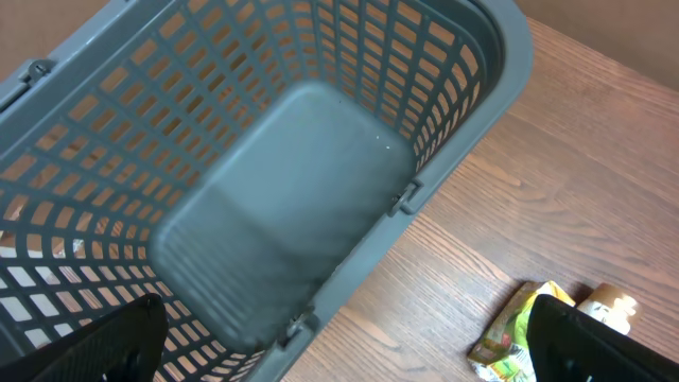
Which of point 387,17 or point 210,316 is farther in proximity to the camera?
point 210,316

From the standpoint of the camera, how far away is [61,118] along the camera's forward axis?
285 millimetres

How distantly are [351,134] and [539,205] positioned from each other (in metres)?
0.28

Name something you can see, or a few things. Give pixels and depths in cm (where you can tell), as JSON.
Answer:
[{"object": "basket", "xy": [456, 64]}, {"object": "green pouch", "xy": [514, 331], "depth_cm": 39.3}]

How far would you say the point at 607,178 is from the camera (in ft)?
1.58

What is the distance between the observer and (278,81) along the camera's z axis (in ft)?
1.62

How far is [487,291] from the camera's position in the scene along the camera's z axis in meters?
0.46

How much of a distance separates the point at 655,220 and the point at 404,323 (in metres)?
0.37

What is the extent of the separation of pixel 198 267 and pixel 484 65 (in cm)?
41.9

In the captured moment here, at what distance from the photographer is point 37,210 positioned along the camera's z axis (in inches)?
12.87

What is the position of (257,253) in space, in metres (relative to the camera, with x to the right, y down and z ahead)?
(-0.113, 0.083, 0.470)

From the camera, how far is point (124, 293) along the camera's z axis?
1.247 feet

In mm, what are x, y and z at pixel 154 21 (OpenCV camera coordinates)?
(-164, -150, 301)

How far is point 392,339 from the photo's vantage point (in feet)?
1.48

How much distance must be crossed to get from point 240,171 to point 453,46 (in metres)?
0.34

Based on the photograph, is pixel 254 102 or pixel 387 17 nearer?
pixel 387 17

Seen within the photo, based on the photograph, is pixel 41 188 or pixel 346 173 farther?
pixel 346 173

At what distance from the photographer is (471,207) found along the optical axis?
0.49 metres
